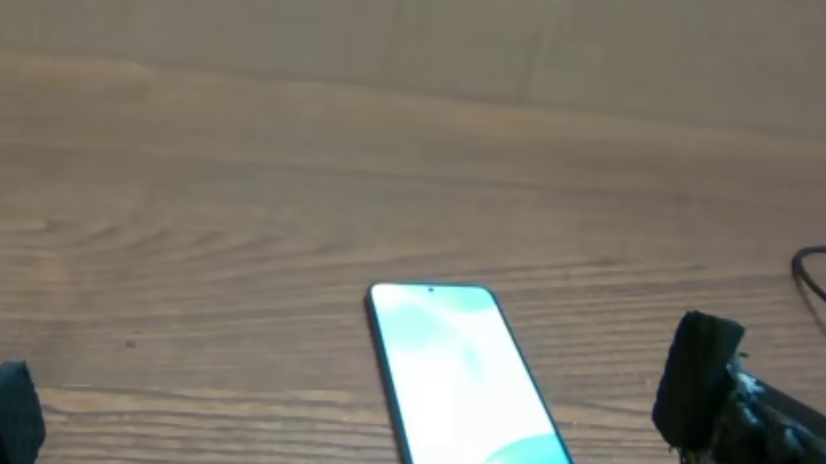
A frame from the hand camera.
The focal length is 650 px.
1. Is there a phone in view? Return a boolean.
true
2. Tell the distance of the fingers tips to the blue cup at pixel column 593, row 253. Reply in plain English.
I can't see the blue cup here.
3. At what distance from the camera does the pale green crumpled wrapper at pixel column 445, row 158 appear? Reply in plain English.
I can't see the pale green crumpled wrapper here.
